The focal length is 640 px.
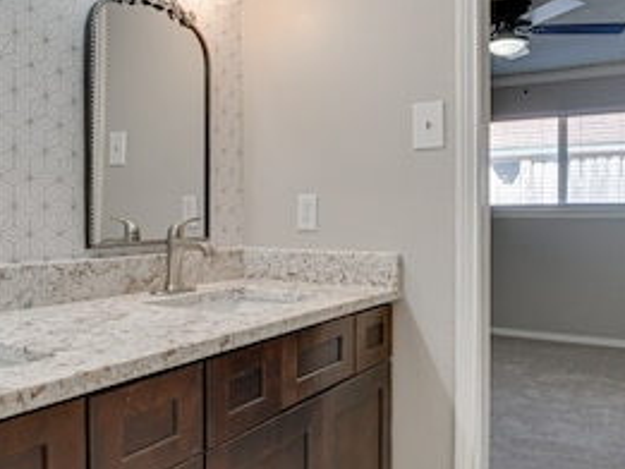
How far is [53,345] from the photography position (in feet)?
3.52

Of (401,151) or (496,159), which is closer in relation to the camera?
(401,151)

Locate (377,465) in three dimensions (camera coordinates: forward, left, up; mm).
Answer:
(1931, -171, -668)

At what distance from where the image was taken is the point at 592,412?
3.86m

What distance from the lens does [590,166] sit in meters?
5.77

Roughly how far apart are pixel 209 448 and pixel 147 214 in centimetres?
84

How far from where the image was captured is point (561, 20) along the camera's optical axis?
4338 mm

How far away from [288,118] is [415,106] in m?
0.44

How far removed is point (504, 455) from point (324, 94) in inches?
76.7

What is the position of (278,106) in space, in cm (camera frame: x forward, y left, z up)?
(218, 13, 44)

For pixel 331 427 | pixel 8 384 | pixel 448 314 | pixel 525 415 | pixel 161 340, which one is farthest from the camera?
pixel 525 415

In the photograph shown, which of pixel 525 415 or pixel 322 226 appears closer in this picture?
pixel 322 226

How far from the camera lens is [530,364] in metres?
4.98

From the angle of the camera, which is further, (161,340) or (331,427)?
(331,427)

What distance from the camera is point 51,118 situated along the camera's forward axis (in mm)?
1514

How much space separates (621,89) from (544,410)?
9.82ft

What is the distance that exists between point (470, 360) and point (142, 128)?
45.1 inches

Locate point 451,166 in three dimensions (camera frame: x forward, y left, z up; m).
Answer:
(1.92, -0.38, 0.20)

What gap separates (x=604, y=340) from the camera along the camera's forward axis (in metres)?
5.75

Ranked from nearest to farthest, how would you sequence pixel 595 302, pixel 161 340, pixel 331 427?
pixel 161 340 < pixel 331 427 < pixel 595 302

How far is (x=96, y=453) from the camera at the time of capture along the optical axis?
938 mm

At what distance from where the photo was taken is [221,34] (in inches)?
84.4

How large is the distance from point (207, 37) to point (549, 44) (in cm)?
338
